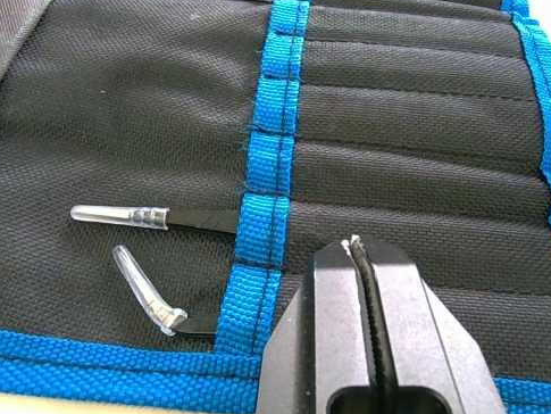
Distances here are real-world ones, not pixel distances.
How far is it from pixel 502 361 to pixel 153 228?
8.7cm

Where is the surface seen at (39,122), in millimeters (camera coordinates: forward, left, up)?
(128, 65, 23)

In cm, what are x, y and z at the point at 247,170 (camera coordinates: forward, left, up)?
(11.9, 0.7, 1.0)

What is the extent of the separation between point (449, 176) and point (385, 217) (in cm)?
2.1

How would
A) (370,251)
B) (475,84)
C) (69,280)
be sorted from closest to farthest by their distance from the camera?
(370,251) → (69,280) → (475,84)

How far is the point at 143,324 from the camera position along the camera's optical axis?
0.10 meters

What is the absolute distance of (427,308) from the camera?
0.221 feet

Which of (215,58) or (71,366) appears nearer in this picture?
(71,366)

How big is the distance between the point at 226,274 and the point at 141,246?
2.3 cm

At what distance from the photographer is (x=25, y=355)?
0.319 ft

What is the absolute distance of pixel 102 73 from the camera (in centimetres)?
13.6

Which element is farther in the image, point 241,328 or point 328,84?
point 328,84

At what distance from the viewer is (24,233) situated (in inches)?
4.39

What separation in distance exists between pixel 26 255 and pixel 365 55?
4.32 inches

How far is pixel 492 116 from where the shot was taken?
12.5 cm

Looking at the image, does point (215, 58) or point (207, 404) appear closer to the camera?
point (207, 404)

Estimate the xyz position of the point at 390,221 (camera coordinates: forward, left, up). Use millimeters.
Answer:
(112, -29, -4)

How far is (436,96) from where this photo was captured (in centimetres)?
12.9

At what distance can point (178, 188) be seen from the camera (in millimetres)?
119

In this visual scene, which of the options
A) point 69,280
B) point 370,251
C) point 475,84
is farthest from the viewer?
point 475,84

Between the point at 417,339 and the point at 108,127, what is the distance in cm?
10.2

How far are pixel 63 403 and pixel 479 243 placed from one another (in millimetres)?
102

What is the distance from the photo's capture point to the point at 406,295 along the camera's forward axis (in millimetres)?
69
